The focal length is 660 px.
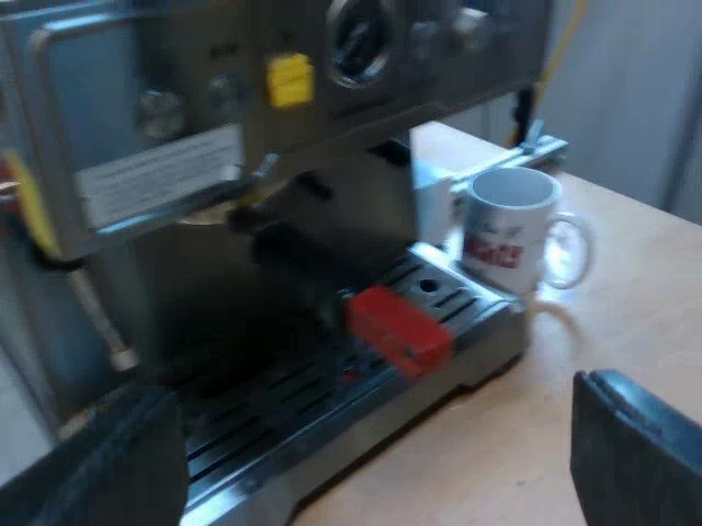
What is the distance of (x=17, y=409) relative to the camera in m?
0.442

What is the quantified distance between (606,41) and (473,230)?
87.0 cm

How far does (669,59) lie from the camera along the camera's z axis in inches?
46.71

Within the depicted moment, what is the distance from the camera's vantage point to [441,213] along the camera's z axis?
65.9 cm

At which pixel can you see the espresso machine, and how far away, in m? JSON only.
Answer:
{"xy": [252, 132], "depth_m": 0.299}

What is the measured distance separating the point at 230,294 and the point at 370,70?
208mm

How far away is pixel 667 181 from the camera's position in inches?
50.33

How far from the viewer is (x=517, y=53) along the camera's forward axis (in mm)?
402

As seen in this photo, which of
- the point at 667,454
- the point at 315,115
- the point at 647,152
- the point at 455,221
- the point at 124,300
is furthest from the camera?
the point at 647,152

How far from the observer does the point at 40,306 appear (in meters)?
0.387

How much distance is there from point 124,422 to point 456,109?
325mm

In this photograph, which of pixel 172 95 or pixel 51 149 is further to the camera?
pixel 172 95

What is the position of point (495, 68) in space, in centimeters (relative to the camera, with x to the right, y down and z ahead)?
(8.0, -12.5, 39.4)

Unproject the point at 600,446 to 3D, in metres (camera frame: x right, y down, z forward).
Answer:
(0.038, 0.027, 0.106)

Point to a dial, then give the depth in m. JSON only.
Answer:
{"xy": [357, 44], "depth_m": 0.322}

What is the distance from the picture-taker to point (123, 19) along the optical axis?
0.787 feet

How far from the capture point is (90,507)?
86 millimetres

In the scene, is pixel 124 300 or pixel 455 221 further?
pixel 455 221

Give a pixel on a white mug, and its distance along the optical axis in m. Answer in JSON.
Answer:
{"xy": [509, 225], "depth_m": 0.563}

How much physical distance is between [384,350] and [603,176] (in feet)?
4.032

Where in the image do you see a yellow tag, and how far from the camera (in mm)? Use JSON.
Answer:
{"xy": [290, 79], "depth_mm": 299}
